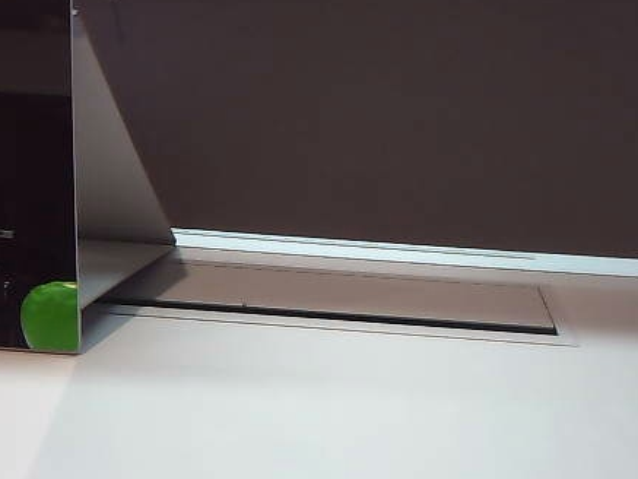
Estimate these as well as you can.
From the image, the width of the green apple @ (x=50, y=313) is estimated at 4 cm.
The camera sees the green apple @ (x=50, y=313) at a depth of 45 cm.
